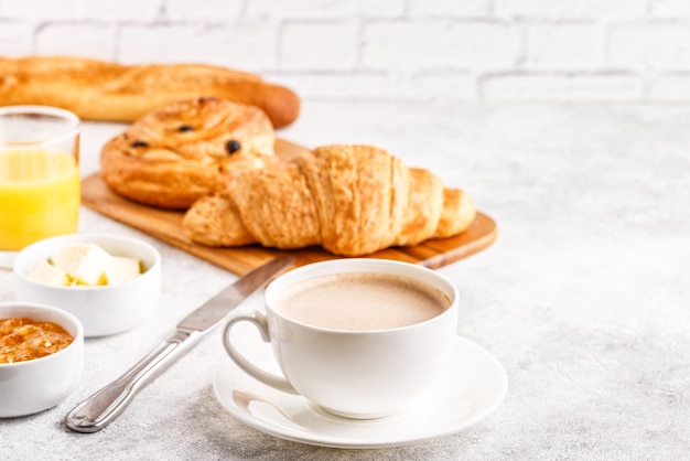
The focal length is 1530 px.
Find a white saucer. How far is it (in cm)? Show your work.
Pixel: (398, 429)
Edge pixels: (228, 409), (502, 398)
Span in pixels = sqrt((502 - 228)^2 + (409 - 398)^2) = 274 px
True span: about 13.5 cm
Distance = focal length * true span / span in pixels = 1530 * 13.5 / 274 = 75.4 cm
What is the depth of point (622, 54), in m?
1.400
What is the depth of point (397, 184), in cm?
98.0
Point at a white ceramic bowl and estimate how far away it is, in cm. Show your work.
Pixel: (99, 298)
Edge pixels: (14, 274), (159, 293)
Span in pixels = sqrt((159 - 14)^2 + (293 - 274)^2) = 146 px
True span: about 8.3 cm
Distance = focal length * true span / span in pixels = 1530 * 8.3 / 146 = 87.0 cm
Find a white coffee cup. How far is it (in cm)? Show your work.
Pixel: (348, 351)
Edge pixels: (223, 340), (452, 340)
Span in pixels = 452 - 223 = 229 px
True span: about 11.0 cm
Distance = focal length * true span / span in pixels = 1530 * 11.0 / 229 = 73.5 cm
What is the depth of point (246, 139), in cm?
109.8
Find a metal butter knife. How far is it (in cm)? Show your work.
Pixel: (166, 351)
Edge pixels: (74, 430), (288, 256)
Span in pixels = sqrt((288 - 74)^2 + (430 - 256)^2) = 276 px
True span: about 14.7 cm
Distance = focal length * true span / span in pixels = 1530 * 14.7 / 276 = 81.5 cm
